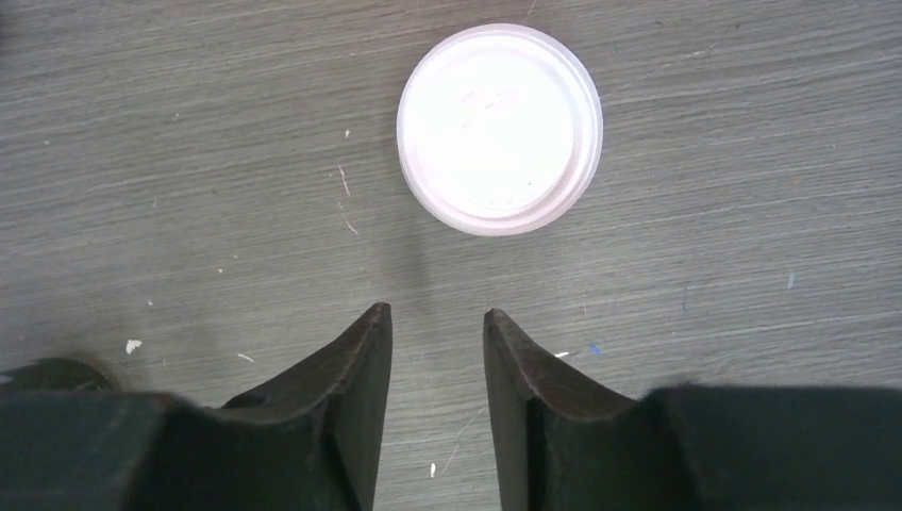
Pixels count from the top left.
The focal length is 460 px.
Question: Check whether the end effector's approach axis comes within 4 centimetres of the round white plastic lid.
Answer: yes

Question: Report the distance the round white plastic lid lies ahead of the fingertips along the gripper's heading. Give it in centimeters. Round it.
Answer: 10

